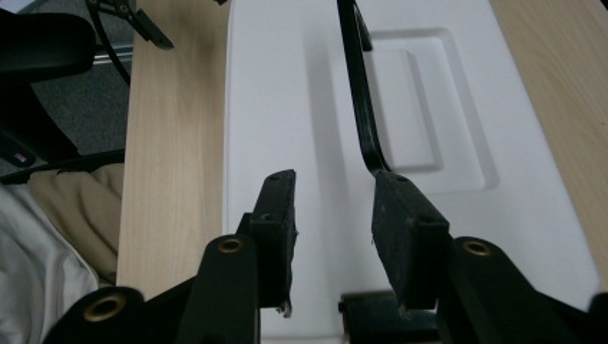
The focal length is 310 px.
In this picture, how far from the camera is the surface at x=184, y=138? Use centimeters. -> 33.6 cm
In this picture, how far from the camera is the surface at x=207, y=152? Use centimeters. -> 32.9 cm
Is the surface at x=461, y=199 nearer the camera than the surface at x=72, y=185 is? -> Yes
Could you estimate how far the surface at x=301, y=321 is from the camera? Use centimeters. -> 13.7 cm
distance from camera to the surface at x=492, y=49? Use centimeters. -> 19.0 cm
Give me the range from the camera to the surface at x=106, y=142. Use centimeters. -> 102.1 cm
